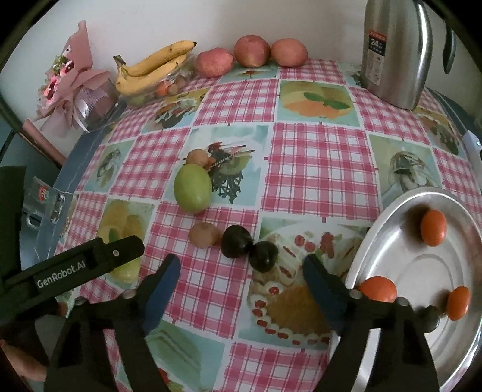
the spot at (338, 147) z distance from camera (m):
0.183
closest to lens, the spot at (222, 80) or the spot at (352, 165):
spot at (352, 165)
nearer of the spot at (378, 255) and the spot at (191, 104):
spot at (378, 255)
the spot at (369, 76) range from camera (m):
0.194
